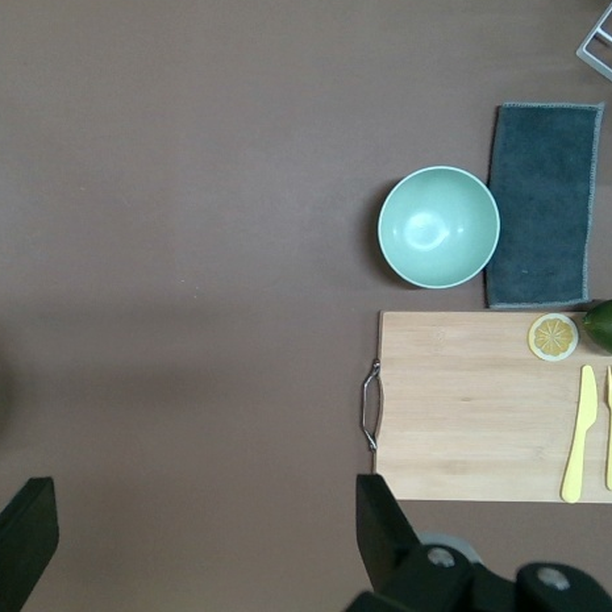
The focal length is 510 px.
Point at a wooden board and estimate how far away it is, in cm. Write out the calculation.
Position in the image: (479, 415)
Edges: (512, 501), (516, 313)
Apparent size = √((516 − 512)² + (501 − 313)²) = 188 px
Actual size ≈ 23.6 cm
Depth = focal length × actual size / apparent size = 510 × 23.6 / 188 = 64.0 cm
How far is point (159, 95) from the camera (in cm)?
59.6
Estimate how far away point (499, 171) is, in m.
0.593
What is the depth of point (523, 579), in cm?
9.6
